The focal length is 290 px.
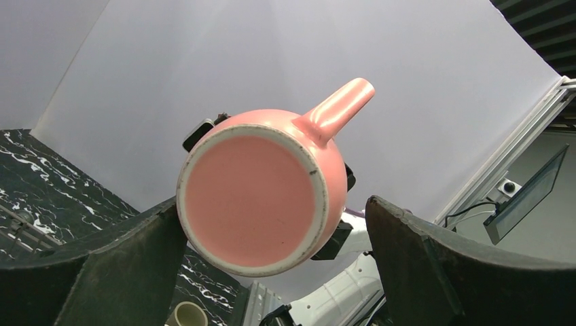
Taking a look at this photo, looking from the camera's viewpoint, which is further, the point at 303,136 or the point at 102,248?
the point at 303,136

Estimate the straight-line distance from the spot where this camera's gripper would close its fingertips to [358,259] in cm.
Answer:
48.2

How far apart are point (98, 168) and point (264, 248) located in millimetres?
854

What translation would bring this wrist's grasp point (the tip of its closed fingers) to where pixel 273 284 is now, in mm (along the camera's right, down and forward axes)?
(-25, 330, 710)

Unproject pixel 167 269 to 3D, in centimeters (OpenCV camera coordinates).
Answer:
(-4.6, 4.2, 11.7)

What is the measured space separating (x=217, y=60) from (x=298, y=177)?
0.717 m

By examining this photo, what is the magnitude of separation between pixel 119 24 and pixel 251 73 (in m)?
0.361

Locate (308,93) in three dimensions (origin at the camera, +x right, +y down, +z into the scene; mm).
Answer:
(66, -184, 748)

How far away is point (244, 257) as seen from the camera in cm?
11.1

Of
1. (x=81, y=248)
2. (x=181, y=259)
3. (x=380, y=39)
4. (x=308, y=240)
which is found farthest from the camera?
(x=380, y=39)

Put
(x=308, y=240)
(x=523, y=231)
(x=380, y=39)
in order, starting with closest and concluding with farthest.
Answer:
(x=308, y=240) < (x=380, y=39) < (x=523, y=231)

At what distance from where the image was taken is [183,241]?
0.443ft

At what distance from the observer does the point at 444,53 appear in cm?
71.4

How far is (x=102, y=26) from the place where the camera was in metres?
0.743

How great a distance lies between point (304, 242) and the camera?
4.17 inches

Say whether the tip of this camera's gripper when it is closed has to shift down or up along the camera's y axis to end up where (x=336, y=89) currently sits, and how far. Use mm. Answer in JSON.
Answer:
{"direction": "up", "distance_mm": 211}

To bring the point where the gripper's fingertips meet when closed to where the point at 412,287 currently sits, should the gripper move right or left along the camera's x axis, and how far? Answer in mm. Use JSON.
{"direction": "right", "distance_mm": 45}

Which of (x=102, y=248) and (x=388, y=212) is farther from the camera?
(x=388, y=212)

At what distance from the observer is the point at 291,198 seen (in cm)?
10.5

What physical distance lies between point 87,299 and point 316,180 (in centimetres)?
7.2

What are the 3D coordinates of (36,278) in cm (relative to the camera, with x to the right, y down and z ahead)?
(-4.7, 2.1, 5.5)

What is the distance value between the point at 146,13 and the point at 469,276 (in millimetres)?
872

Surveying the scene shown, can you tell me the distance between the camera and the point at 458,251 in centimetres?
7.6

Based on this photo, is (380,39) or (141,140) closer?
(380,39)

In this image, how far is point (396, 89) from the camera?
735 millimetres

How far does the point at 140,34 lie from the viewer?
742mm

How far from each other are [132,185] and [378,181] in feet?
2.187
